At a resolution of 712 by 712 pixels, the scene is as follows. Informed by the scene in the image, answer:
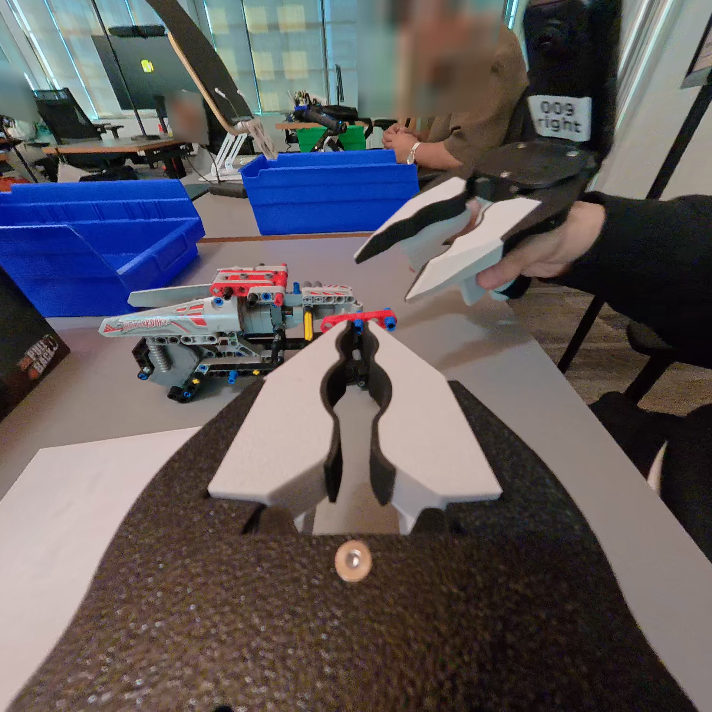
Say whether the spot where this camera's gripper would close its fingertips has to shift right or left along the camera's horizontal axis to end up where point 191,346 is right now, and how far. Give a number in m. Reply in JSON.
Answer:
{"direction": "left", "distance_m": 0.118}

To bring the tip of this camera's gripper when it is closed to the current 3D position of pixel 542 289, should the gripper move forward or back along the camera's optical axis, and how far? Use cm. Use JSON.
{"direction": "forward", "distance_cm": 170.5}

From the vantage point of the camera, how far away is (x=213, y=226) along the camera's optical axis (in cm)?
58.8

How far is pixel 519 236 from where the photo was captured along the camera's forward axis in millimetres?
179

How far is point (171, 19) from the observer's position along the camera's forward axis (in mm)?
770

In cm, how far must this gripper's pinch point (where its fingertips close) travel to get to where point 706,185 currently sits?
302.8

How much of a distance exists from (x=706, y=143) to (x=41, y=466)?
329.1 cm

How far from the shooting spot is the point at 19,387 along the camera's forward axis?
24.1 centimetres

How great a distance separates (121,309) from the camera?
0.334m

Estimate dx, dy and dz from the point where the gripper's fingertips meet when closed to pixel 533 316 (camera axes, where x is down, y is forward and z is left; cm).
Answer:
(-19.9, 146.3, -96.1)

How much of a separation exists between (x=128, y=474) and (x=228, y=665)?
20.1 cm

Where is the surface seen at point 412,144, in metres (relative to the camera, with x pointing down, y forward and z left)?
(-0.665, 0.937, -0.179)

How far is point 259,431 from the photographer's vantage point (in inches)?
3.09

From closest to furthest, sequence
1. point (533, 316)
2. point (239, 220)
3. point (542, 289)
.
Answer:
1. point (239, 220)
2. point (533, 316)
3. point (542, 289)

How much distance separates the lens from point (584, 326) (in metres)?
0.869

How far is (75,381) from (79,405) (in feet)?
0.123

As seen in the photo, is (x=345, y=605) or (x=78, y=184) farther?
(x=78, y=184)

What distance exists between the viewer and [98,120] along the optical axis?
15.702 ft

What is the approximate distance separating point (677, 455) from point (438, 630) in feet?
0.870

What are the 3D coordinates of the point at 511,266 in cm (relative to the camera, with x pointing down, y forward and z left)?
(-6.4, 21.4, -11.1)

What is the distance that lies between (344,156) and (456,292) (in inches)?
18.16

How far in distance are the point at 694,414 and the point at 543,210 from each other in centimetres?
21.3

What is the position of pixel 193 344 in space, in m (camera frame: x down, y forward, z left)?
(-0.008, 0.204, 0.111)

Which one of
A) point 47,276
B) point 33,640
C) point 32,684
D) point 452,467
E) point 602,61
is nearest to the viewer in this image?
point 32,684

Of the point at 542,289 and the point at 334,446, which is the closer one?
the point at 334,446

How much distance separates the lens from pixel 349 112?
2.194 metres

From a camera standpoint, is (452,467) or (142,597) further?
(452,467)
